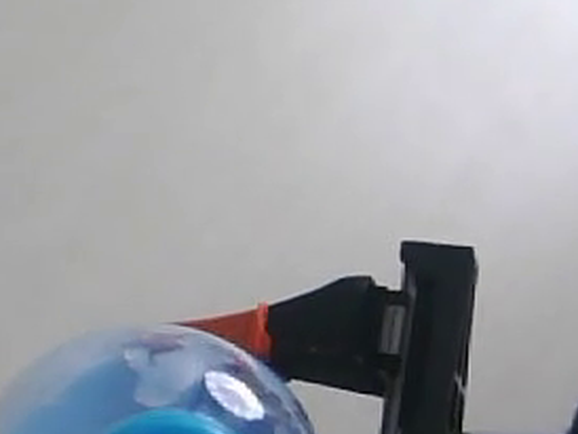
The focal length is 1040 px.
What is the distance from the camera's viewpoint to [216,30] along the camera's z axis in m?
0.52

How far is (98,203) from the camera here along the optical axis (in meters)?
0.46

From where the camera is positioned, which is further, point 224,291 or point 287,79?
point 287,79

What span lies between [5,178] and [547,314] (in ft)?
0.85

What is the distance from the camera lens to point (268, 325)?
0.29 metres

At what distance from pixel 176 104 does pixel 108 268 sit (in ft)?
0.31

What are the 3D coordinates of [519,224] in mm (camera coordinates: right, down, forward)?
(112, 4, 522)

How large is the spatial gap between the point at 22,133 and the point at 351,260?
16.0cm

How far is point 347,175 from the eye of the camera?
0.50 metres

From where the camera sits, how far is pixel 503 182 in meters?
0.53

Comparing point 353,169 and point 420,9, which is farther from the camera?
point 420,9

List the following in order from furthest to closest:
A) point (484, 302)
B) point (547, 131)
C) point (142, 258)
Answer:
point (547, 131) → point (484, 302) → point (142, 258)

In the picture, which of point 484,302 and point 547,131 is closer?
point 484,302

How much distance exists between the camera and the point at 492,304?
0.49 m

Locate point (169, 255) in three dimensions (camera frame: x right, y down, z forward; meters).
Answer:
(-0.053, 0.017, 0.455)

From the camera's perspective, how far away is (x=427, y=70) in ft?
1.80

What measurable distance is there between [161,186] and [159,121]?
0.114 feet

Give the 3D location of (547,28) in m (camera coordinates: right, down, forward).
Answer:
(0.139, -0.102, 0.588)

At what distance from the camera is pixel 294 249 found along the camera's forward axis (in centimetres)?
47.5

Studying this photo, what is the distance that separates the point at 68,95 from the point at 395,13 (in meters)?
0.18

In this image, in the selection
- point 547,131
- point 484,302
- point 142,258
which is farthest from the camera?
point 547,131

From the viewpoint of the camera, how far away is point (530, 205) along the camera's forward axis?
52.9 cm

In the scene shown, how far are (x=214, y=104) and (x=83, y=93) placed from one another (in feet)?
0.21
